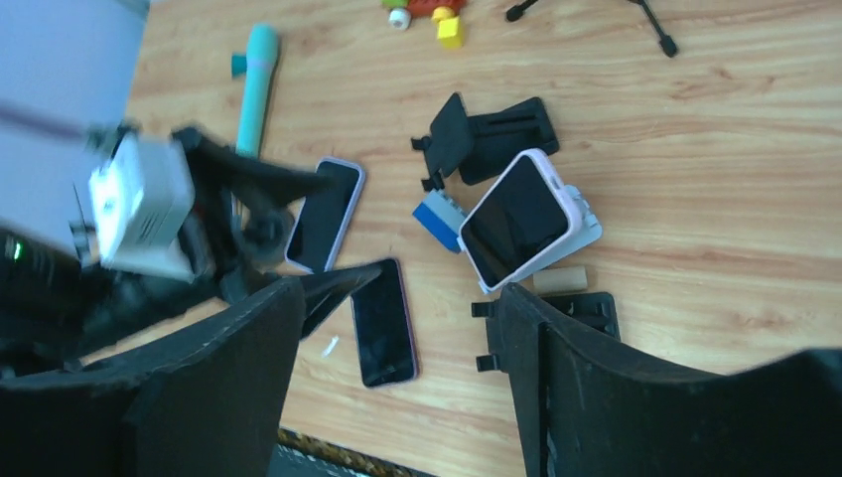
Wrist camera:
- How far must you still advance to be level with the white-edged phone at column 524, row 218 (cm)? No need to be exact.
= 15
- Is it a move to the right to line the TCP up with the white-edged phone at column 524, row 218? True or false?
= true
